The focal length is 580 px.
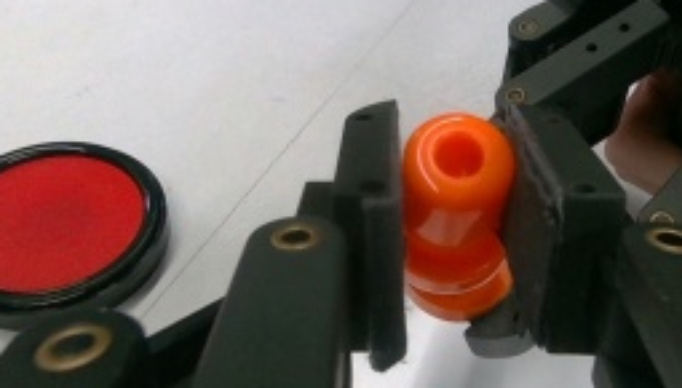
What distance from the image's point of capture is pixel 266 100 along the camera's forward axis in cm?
26.3

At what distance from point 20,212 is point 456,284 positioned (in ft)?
0.515

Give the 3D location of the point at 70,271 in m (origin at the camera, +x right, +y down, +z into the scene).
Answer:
(-0.081, 0.024, 0.186)

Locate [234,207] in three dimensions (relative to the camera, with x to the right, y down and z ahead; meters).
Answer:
(-0.039, 0.005, 0.222)

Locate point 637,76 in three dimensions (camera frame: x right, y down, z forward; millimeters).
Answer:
(80, -32, 148)

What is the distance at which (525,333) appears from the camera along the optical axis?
4.52 inches

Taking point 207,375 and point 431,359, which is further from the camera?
point 431,359

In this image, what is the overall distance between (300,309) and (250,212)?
6.44 inches

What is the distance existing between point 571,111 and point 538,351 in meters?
0.089

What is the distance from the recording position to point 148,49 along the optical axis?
277mm

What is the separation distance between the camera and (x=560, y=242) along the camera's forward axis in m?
0.075

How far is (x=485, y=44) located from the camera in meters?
0.310

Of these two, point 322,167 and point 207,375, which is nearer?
point 207,375

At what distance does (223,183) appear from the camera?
0.230m

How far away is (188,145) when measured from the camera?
24.1 centimetres

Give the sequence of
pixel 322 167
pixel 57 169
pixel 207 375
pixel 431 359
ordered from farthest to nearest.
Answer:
pixel 322 167
pixel 57 169
pixel 431 359
pixel 207 375

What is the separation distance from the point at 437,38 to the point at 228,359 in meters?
0.279

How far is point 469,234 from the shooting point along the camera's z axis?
3.79 inches

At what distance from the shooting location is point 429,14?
0.322 metres

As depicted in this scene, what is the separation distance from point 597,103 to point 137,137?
0.174 m

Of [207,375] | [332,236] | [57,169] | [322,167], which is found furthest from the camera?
[322,167]

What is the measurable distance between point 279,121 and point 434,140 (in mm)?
170
